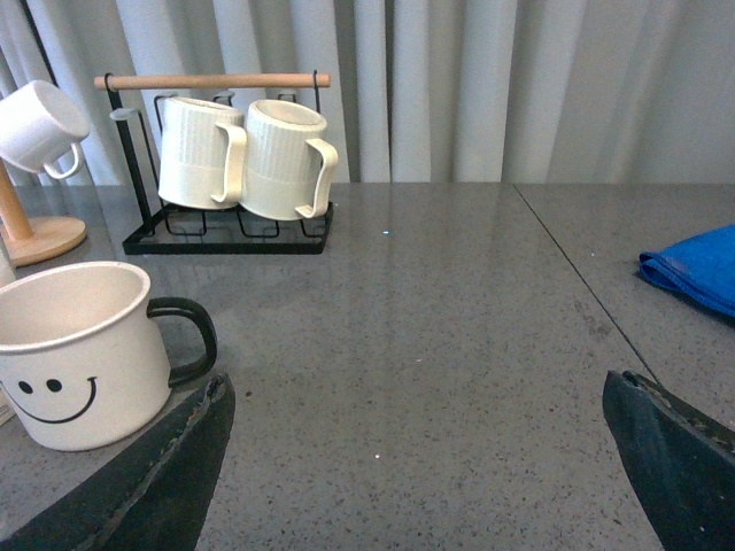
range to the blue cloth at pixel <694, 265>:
43 centimetres
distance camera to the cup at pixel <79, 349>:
24 centimetres
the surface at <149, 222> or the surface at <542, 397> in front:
the surface at <542, 397>
